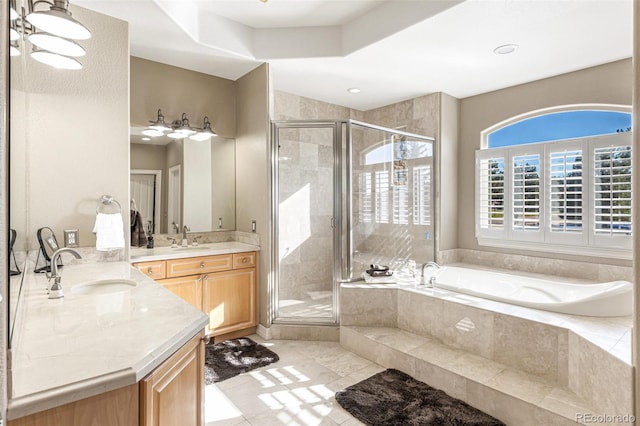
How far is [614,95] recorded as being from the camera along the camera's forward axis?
10.4 ft

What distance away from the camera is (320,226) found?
353 cm

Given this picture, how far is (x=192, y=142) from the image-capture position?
365 cm

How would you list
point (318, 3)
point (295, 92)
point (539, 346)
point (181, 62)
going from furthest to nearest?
1. point (295, 92)
2. point (181, 62)
3. point (318, 3)
4. point (539, 346)

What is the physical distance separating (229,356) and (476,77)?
3.75 metres

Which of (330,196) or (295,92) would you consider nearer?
(330,196)

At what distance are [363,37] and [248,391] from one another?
3.06 metres

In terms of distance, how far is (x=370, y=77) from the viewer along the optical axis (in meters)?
3.74

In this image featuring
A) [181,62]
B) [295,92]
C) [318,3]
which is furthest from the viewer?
[295,92]

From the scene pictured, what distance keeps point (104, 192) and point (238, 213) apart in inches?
59.1

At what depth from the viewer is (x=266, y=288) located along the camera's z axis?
344 centimetres

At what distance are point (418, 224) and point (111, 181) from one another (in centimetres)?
321

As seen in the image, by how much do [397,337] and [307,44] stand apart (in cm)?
285

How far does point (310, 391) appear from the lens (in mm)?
2461

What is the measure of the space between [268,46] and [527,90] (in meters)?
2.85

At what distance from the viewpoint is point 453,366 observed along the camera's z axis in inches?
96.2

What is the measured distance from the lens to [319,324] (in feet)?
11.1

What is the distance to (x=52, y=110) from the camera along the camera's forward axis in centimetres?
238

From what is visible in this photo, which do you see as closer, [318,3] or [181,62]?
[318,3]

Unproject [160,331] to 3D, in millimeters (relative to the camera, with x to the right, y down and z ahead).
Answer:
(-575, 428, 1223)

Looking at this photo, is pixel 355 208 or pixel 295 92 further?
pixel 295 92

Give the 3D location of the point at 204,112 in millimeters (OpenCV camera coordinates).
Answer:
(-1266, -1101, 3713)

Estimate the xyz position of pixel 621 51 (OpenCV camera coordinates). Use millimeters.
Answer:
(2645, -1417, 2973)
